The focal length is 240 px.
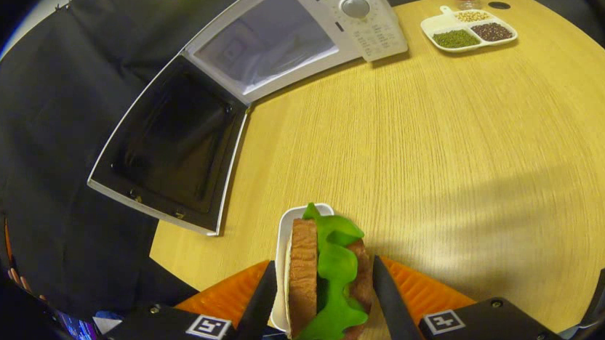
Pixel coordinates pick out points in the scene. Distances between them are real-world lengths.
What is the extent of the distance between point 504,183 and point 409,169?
0.109 metres

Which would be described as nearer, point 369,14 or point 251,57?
point 369,14

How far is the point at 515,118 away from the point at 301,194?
0.298 m

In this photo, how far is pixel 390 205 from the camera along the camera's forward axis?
234mm

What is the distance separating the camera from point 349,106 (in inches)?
13.61

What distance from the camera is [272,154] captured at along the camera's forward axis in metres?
0.397

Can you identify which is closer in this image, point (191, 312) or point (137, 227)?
point (191, 312)

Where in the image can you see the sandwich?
(327, 277)

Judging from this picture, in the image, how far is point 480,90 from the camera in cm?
22.1

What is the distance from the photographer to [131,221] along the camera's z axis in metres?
0.883

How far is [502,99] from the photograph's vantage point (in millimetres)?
197

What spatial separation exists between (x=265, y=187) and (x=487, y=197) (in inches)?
12.06

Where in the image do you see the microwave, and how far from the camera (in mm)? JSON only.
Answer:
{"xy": [295, 24], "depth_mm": 343}

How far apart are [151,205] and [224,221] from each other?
0.472 ft

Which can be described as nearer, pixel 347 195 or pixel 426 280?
pixel 426 280

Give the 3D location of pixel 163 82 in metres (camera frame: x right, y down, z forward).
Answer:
(-0.244, -0.169, 0.326)

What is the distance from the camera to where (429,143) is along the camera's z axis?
0.783ft

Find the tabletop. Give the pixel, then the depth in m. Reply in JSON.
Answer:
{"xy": [470, 139], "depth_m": 0.208}

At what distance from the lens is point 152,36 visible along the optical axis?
2.104 feet

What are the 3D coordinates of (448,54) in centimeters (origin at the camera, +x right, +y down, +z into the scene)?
(22.9, -21.0, 27.6)
